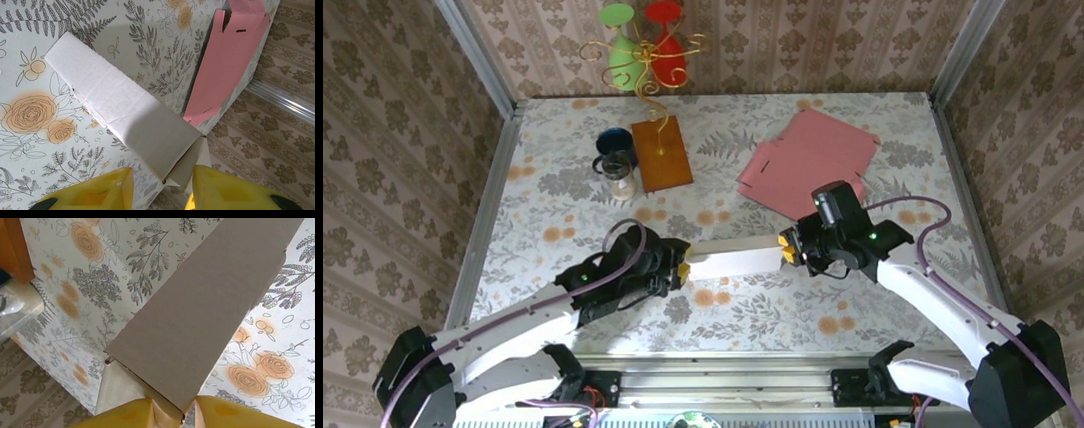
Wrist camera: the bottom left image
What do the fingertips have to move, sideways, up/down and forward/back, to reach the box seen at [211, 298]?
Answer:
1.3 cm right, 2.2 cm up, 3.0 cm forward
